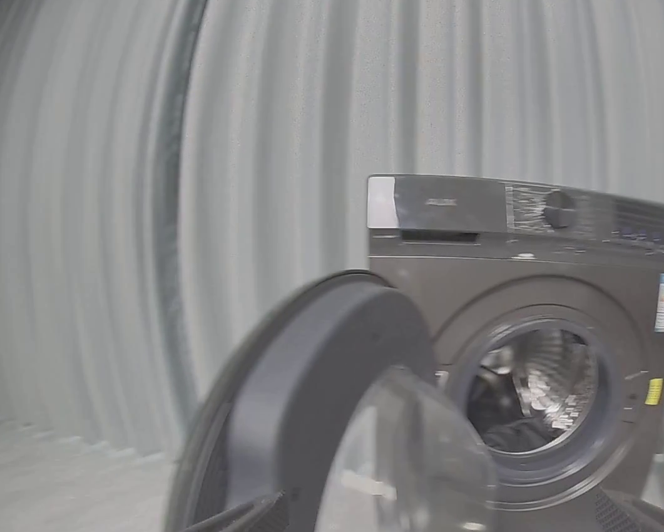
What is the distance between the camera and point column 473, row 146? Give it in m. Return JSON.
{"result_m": 0.904}
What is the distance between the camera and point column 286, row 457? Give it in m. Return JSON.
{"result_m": 0.145}
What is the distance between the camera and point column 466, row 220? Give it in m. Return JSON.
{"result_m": 0.459}
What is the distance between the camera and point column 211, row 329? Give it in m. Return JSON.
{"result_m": 1.036}
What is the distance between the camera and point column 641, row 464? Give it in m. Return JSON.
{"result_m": 0.371}
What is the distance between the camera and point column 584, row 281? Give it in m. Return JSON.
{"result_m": 0.422}
